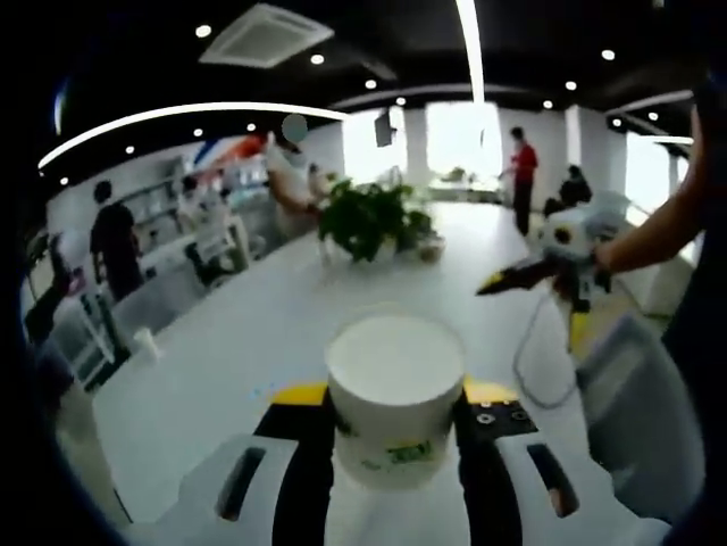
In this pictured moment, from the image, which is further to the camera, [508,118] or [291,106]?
[508,118]

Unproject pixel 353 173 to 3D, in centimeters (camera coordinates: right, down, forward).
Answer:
(-82.1, -258.8, 544.1)

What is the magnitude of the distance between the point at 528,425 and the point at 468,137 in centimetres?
538.8

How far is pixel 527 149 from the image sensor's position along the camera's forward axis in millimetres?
2418

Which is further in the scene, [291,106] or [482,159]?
[482,159]

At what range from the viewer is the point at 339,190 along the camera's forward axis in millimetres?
751

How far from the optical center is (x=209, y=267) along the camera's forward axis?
7.174 feet

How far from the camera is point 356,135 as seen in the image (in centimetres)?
494.5

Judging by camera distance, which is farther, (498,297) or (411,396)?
(498,297)

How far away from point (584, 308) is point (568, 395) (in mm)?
229

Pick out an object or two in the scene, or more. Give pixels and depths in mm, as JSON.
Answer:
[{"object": "white paper cup", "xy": [394, 400], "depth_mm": 75}, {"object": "potted plant", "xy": [369, 222], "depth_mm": 686}, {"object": "white desk", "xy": [261, 330], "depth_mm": 570}]

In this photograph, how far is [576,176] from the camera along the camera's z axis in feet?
6.725

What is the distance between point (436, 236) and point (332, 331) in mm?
499

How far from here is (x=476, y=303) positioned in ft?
1.999

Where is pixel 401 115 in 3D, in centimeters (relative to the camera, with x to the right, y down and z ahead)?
(31.0, -368.9, 451.6)

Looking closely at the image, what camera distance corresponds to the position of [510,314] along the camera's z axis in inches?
21.66

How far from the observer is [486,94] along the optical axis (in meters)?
3.595

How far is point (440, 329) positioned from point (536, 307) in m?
0.593
